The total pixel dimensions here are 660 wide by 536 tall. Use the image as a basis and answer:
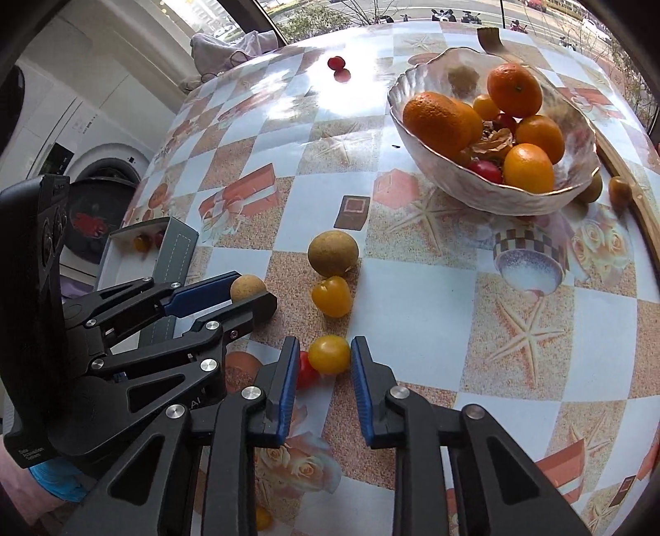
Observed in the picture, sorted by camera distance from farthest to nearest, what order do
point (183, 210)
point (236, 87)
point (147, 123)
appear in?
point (147, 123) > point (236, 87) > point (183, 210)

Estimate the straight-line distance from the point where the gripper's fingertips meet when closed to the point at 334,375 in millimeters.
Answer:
18

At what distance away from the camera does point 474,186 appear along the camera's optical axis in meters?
0.090

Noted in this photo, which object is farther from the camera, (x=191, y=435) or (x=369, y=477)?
(x=369, y=477)

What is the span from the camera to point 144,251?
0.255 metres

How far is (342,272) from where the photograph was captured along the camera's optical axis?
0.138m

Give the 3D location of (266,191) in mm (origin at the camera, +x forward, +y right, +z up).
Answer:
(196, -47, 74)

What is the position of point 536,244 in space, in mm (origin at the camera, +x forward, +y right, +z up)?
(105, 121, 21)

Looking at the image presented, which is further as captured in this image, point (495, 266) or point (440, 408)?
point (495, 266)

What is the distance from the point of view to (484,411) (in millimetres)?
63

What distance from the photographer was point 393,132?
0.163 meters

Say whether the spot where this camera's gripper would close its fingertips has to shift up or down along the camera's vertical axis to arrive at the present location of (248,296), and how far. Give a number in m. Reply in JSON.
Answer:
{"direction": "up", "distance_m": 0.028}

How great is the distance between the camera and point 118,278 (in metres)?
0.287

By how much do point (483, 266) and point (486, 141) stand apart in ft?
0.246

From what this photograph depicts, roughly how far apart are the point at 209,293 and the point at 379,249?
0.362 ft

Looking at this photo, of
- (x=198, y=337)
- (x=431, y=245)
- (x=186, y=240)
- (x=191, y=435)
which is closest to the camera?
(x=191, y=435)

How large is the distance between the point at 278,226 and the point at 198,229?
0.100 m

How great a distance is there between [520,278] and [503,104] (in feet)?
0.361

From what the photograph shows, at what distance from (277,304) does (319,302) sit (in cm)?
4.1

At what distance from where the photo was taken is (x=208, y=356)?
0.327 feet

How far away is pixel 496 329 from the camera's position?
10.6cm

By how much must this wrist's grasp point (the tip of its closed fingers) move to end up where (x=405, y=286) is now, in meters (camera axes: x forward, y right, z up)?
(0.003, 0.043, 0.034)

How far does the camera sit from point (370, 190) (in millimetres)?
157

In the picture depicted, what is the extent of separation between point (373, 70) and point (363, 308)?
0.248 m

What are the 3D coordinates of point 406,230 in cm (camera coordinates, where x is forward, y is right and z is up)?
(14.0, 4.9, 3.0)

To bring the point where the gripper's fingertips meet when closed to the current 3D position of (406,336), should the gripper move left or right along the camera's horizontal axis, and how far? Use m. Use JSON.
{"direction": "right", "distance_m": 0.042}

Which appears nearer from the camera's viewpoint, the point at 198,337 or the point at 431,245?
the point at 198,337
